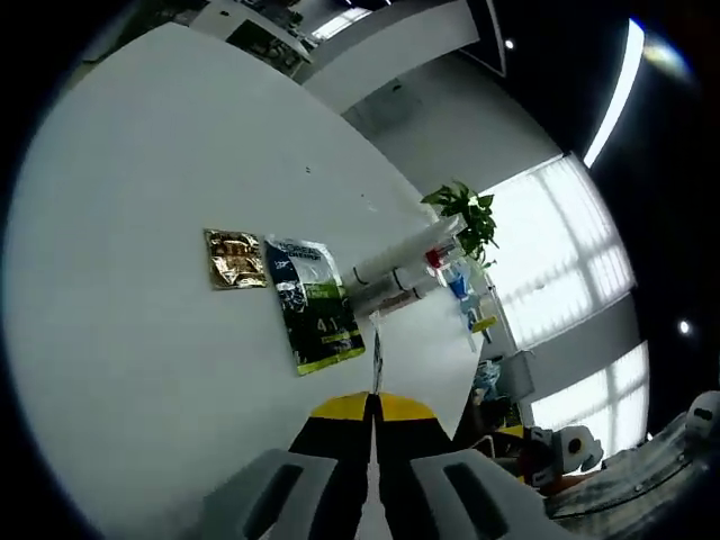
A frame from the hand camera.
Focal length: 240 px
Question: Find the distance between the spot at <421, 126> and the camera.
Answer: It's about 2442 millimetres away.

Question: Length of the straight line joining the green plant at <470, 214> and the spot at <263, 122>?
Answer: Somewhere around 932 millimetres.

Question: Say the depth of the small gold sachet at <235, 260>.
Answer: 199 millimetres or so.

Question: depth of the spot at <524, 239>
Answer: The spot at <524, 239> sits about 2071 millimetres away.

